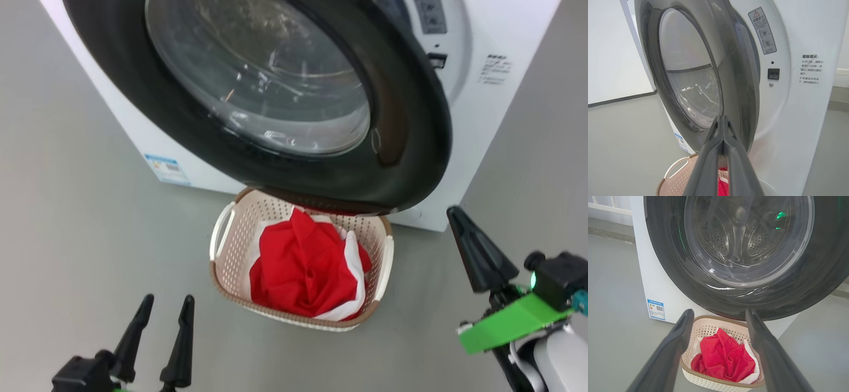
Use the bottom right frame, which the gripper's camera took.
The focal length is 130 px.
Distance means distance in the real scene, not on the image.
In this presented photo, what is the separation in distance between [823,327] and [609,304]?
49.39 inches

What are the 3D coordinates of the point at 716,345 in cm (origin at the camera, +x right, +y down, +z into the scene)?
(-0.7, 19.2, 50.2)

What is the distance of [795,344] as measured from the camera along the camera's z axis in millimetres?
693

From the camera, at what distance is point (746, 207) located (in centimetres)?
34.9

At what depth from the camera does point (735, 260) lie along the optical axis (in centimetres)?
44.4

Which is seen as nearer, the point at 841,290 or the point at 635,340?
the point at 635,340

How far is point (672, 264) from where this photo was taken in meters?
0.394

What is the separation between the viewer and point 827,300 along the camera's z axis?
110.2 centimetres

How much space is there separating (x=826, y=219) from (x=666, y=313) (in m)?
0.623

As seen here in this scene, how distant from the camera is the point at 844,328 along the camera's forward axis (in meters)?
0.863

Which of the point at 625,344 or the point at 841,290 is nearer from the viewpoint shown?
the point at 625,344

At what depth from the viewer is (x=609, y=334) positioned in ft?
1.849

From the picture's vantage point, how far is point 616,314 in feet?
2.118

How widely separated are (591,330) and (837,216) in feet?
2.996

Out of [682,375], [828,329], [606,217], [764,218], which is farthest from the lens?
[606,217]

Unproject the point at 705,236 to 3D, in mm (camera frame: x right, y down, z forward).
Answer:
(-41, -182, 414)

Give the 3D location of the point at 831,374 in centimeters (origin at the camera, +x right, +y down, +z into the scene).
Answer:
(52.0, 37.0, 59.3)

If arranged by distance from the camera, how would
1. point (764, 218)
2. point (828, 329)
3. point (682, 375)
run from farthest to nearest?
point (828, 329) → point (682, 375) → point (764, 218)

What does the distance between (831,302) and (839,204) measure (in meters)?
1.121

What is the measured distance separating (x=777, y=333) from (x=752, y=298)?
0.258 metres

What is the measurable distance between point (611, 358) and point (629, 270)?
24.68 inches

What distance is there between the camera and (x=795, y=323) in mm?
811

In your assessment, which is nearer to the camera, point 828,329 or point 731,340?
point 731,340
